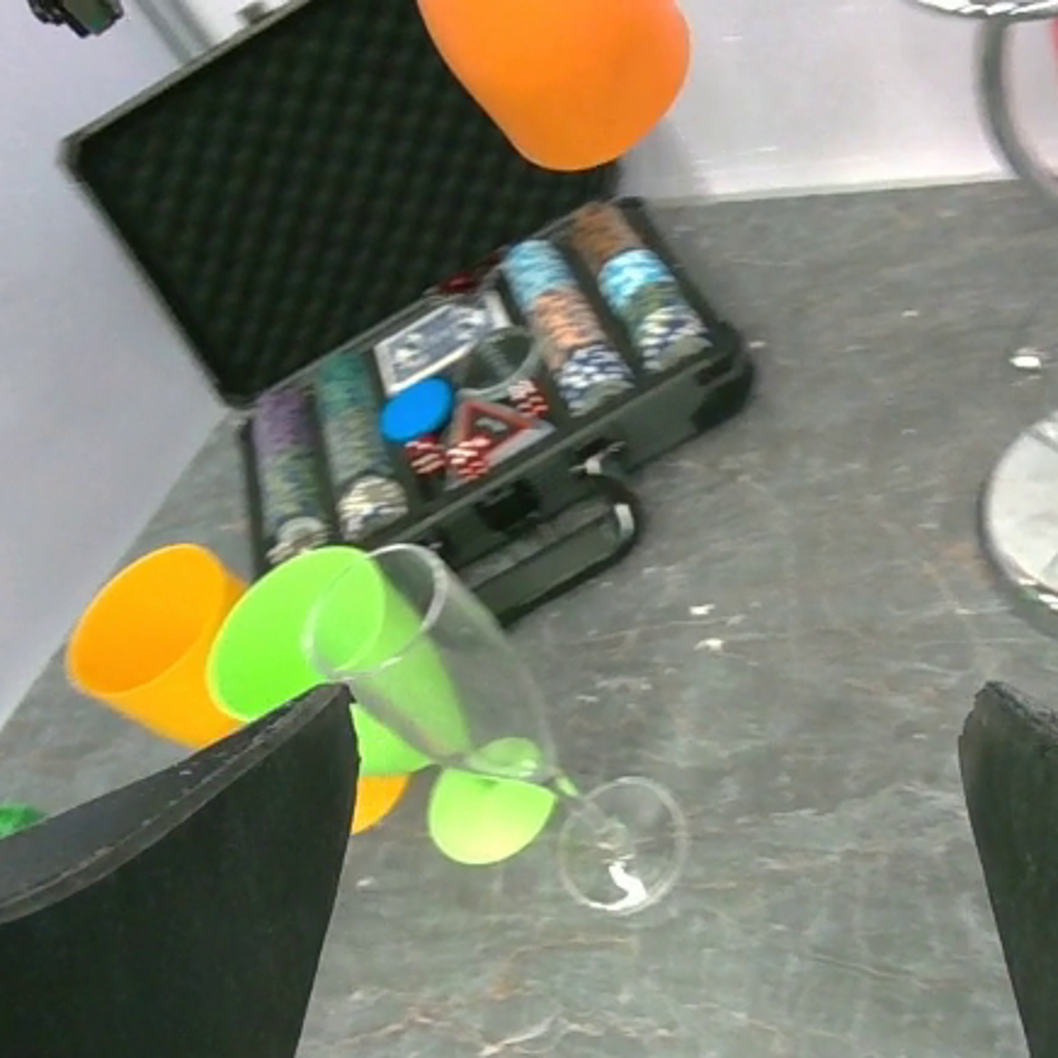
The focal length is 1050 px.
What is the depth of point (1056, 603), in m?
0.477
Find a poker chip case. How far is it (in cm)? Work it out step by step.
Position in the image: (314, 192)
Opposite edges: (239, 412), (615, 185)
Size in the image = √((615 − 239)² + (412 − 185)²) = 439 px
True size ≈ 31.3 cm
Distance from the camera = focal length × true size / size in the image = 1050 × 31.3 / 439 = 74.9 cm
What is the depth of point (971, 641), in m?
0.499
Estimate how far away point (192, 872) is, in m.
0.097
